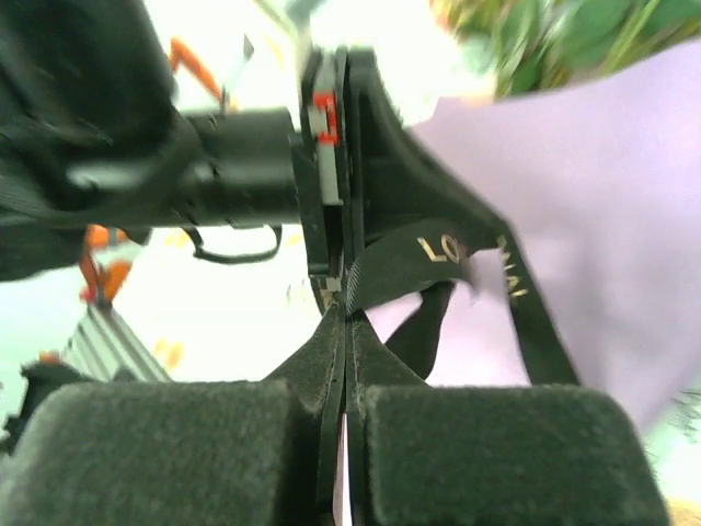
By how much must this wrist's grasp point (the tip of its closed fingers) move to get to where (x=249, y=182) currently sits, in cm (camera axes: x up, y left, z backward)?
(5.4, 4.4, -4.0)

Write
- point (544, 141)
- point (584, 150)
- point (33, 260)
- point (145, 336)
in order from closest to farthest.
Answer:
point (33, 260)
point (584, 150)
point (544, 141)
point (145, 336)

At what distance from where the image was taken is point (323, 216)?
0.618ft

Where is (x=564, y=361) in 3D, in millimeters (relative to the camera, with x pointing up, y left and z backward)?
(-48, -102, -206)

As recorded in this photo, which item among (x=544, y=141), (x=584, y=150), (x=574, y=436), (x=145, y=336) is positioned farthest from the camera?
(x=145, y=336)

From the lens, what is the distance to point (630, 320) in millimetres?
224

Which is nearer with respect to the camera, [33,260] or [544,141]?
[33,260]

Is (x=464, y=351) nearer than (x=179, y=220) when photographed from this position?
No

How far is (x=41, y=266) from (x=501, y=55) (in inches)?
14.35

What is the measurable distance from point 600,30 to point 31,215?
0.360m

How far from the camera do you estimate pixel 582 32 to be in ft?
1.010

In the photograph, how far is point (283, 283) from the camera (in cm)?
45.8

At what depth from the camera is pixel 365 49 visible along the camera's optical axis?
18.1 cm

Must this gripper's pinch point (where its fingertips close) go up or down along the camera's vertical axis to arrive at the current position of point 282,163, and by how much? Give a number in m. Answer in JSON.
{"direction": "up", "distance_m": 0.061}

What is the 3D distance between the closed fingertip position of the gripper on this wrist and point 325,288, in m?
0.066

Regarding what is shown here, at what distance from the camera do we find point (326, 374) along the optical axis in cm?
8.8

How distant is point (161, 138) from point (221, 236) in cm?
40.0

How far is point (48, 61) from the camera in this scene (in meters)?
0.144

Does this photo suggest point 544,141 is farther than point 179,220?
Yes

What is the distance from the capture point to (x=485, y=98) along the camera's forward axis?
39.4 cm

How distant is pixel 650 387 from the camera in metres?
0.209

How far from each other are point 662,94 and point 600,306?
12.2 cm

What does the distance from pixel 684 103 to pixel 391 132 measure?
0.548 ft

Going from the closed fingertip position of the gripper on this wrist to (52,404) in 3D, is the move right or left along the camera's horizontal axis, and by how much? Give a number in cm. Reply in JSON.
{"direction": "left", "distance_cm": 2.2}

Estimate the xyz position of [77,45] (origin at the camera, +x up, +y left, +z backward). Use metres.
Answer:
(0.073, 0.093, -0.143)

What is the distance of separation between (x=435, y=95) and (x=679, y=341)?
0.315m

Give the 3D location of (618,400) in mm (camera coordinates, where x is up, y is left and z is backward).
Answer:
(-70, -134, -215)
